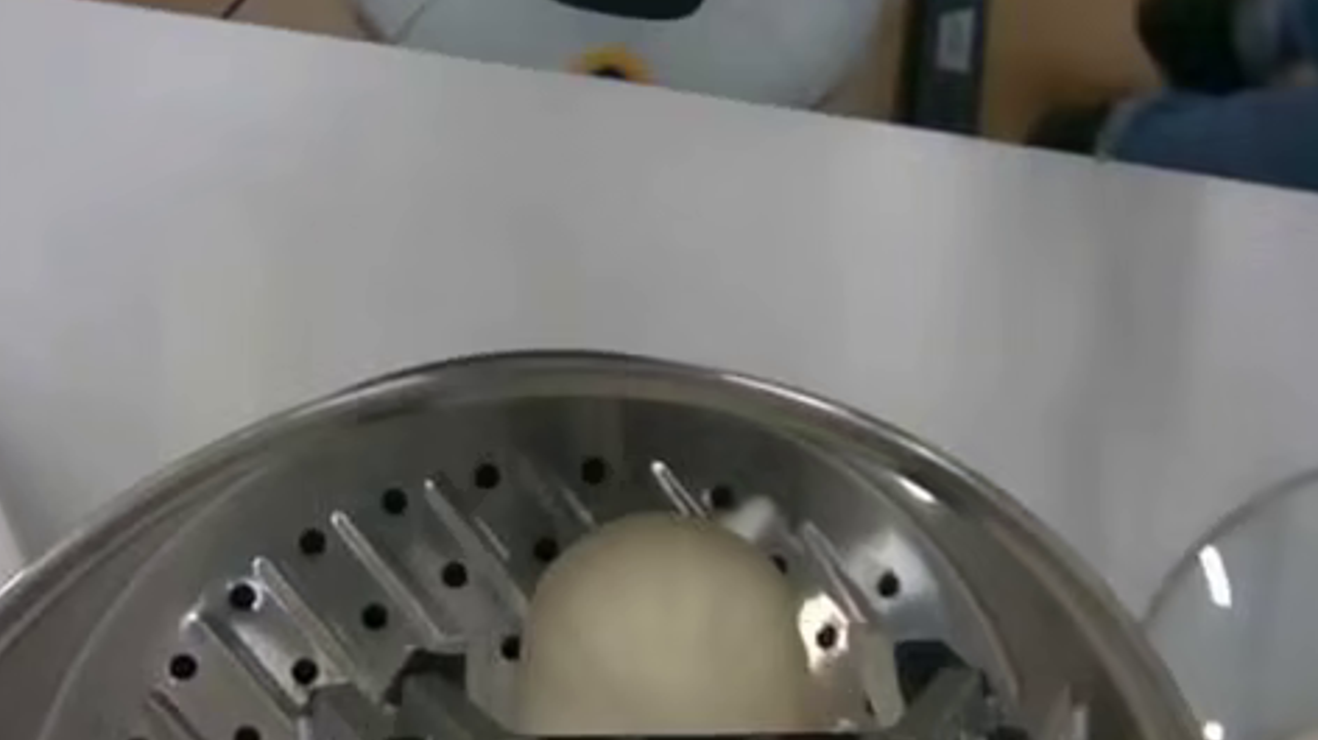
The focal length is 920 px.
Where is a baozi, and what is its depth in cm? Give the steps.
Position in the image: (663, 626)
Opposite edges: (523, 624), (797, 624)
Apparent size = 797 - 523 = 274 px
Actual size ≈ 7.0 cm
Distance = focal length · actual size / apparent size = 920 · 7.0 / 274 = 23.5 cm
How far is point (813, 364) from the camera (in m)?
0.402
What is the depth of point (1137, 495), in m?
0.428
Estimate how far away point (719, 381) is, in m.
0.173
